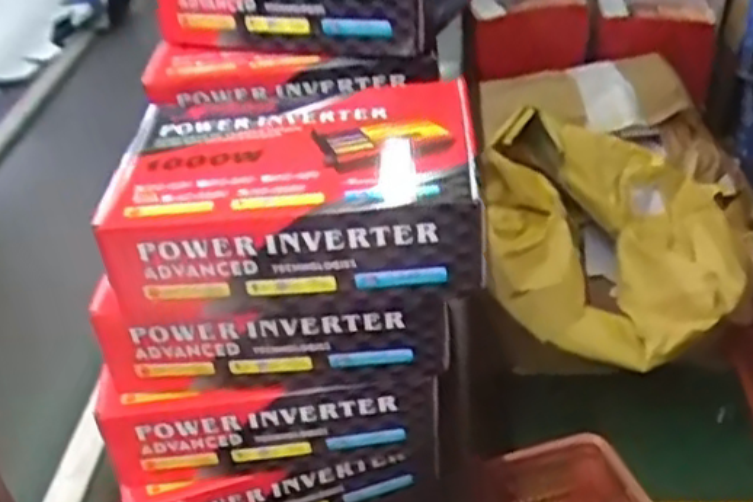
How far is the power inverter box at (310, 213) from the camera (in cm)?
68.4
